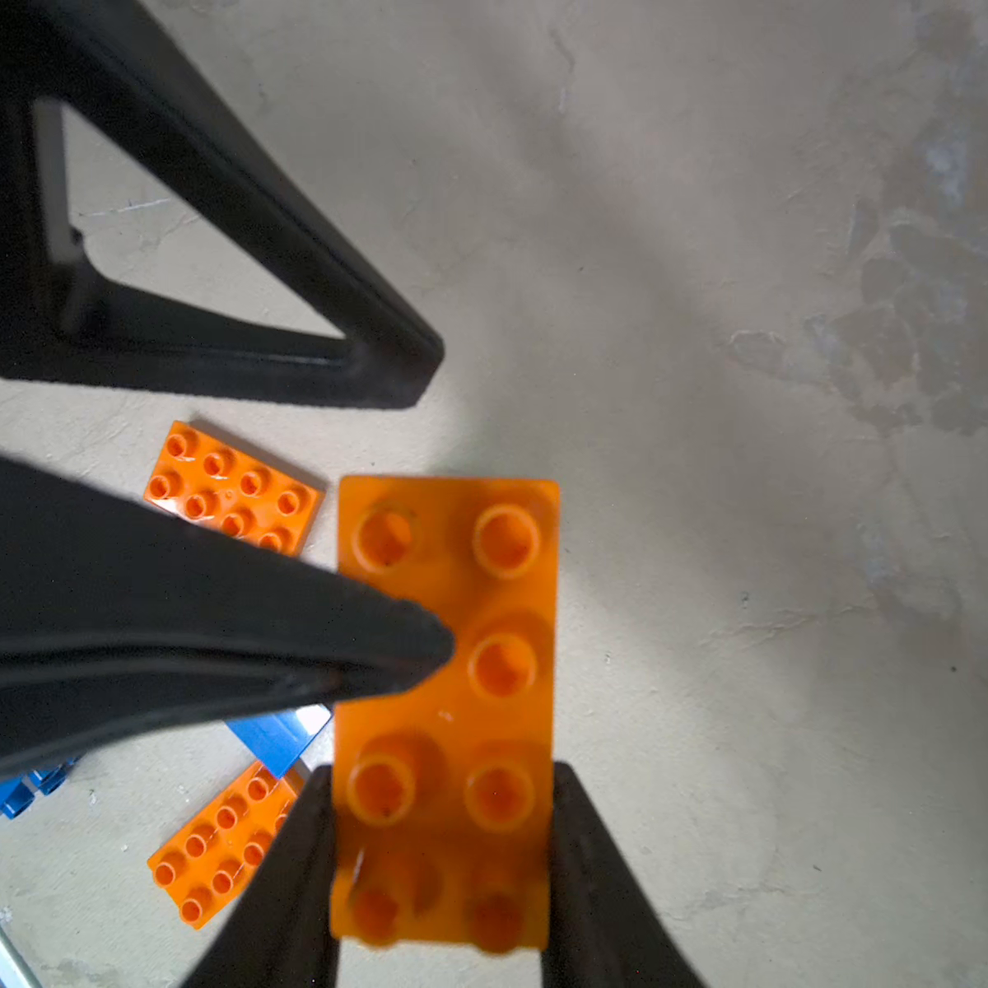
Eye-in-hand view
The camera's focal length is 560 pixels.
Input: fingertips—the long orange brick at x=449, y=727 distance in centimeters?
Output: ~2.1 cm
